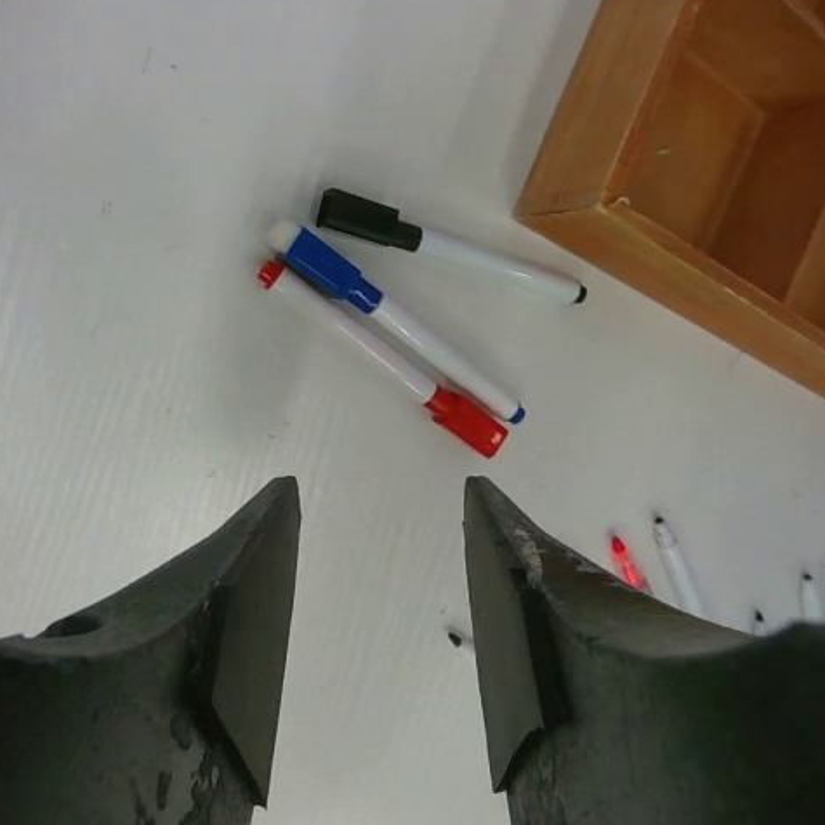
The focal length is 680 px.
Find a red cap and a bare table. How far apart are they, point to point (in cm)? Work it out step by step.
Red cap: at (468, 421), depth ≈ 24.1 cm
Bare table: at (49, 391), depth ≈ 19.9 cm
Difference in the image plane ≈ 12.9 cm
Depth difference = 24.1 - 19.9 = 4.2 cm
Straight-line distance = sqrt(difference in the image plane^2 + depth difference^2) = sqrt(12.9^2 + 4.2^2) = 13.6 cm
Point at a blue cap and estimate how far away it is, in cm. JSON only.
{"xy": [332, 266], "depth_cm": 21.0}
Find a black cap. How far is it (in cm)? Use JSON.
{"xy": [358, 214], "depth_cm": 21.0}
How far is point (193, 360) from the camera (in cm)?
21.2
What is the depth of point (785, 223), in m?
0.245
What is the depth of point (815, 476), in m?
0.326
